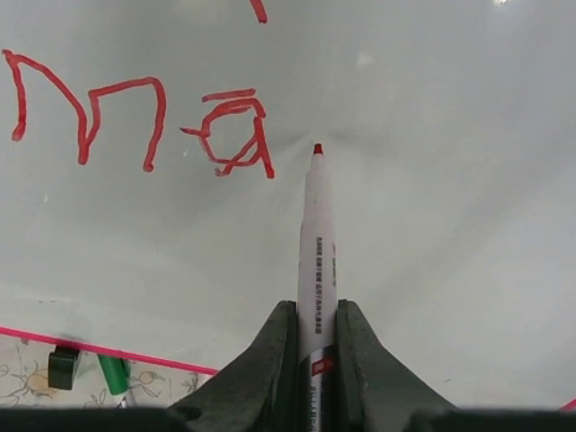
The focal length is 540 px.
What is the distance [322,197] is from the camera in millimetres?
160

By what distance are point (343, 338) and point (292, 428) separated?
0.073 feet

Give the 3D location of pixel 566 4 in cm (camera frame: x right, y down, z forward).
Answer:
(7.9, -6.0, 15.0)

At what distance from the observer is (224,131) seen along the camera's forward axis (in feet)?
0.628

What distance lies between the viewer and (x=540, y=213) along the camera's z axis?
0.678 ft

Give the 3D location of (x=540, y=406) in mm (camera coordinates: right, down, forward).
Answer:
(160, 120, 321)

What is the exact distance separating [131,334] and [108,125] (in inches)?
5.43

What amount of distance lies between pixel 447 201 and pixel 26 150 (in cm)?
15.9

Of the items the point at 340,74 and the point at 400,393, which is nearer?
the point at 400,393

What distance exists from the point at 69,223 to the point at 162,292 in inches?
2.18

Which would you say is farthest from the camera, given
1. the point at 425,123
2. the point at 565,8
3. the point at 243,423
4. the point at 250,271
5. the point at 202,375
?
the point at 202,375

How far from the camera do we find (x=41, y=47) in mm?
174

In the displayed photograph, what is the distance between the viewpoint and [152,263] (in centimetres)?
24.7

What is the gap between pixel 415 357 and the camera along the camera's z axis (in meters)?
0.288

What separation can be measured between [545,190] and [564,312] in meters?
0.087

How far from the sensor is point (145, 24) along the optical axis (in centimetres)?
16.6

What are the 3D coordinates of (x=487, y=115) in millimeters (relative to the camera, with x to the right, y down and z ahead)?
(67, -33, 177)

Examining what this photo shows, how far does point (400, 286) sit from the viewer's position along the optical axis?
0.245 m

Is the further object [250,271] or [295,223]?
[250,271]

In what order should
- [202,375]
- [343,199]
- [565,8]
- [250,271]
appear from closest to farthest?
[565,8] → [343,199] → [250,271] → [202,375]

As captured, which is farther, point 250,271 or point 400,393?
point 250,271

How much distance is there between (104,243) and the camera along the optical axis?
0.785 feet
